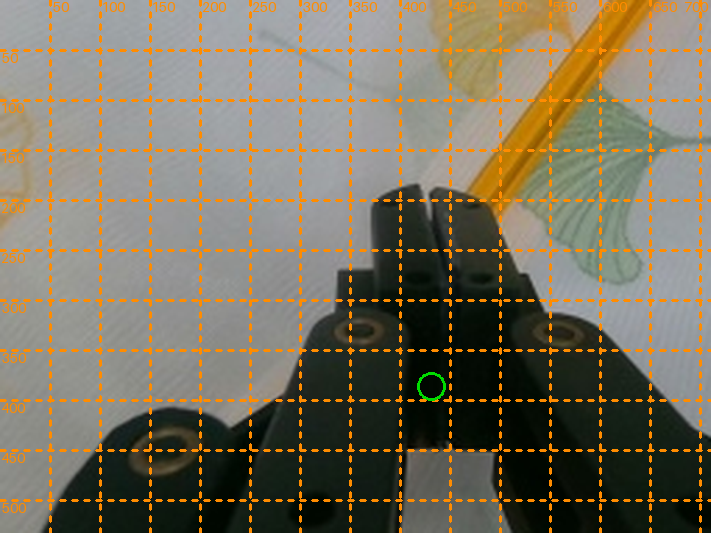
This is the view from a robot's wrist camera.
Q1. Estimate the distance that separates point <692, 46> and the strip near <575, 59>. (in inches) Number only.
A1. 1.1

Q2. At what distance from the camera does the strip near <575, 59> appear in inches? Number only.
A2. 5.0

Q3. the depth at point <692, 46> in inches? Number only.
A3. 5.1

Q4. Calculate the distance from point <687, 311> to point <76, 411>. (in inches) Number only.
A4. 4.4

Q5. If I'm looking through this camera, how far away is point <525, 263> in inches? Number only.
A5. 4.5

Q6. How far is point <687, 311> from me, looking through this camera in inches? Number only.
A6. 4.4

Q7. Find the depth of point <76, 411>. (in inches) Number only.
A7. 4.2

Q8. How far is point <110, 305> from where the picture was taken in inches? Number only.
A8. 4.4

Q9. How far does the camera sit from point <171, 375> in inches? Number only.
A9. 4.3

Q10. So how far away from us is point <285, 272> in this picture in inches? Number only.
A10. 4.5

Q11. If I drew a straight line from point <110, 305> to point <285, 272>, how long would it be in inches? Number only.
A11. 1.2

